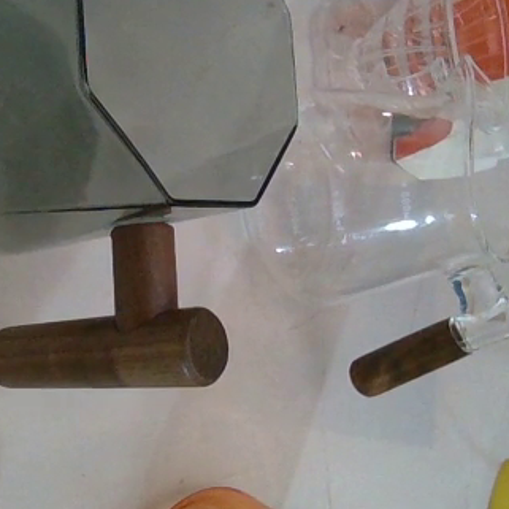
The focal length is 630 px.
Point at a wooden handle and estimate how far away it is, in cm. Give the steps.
Location: (427, 349)
Edge pixels: (354, 383), (455, 337)
Size in pixels = √((455 − 354)² + (383 − 337)²) = 111 px
Physical size ≈ 5.8 cm
Depth = focal length × physical size ÷ size in pixels = 630 × 5.8 ÷ 111 = 32.9 cm
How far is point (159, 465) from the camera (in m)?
0.267
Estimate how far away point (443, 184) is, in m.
0.259
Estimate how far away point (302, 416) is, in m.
0.349
